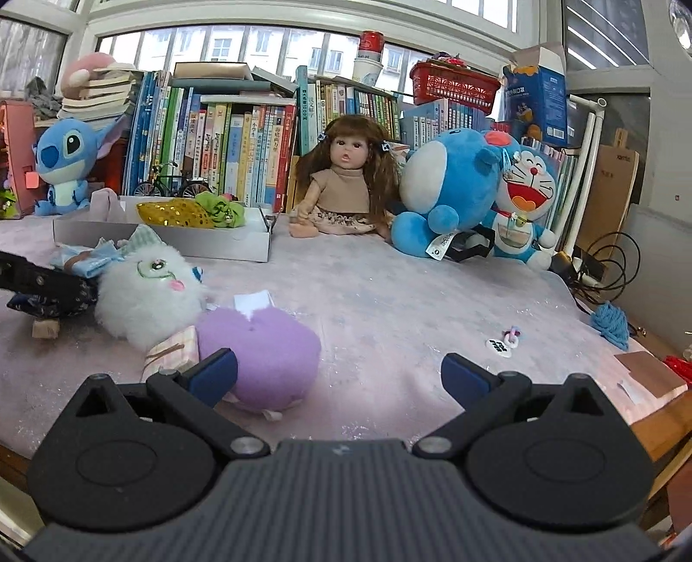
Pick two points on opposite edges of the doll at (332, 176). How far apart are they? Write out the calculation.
True size: about 18.9 cm
Edges: (297, 172), (398, 185)
Apparent size = sqrt((398 - 297)^2 + (185 - 172)^2) = 102 px
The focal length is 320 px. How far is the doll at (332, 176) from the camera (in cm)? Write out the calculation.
Distance from the camera = focal length * true size / apparent size = 320 * 18.9 / 102 = 59.3 cm
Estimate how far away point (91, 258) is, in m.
0.184
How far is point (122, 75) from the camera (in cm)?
48.0
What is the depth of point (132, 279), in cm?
18.1
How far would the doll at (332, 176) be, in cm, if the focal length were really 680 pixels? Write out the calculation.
Distance from the camera = focal length * true size / apparent size = 680 * 18.9 / 102 = 126.0 cm
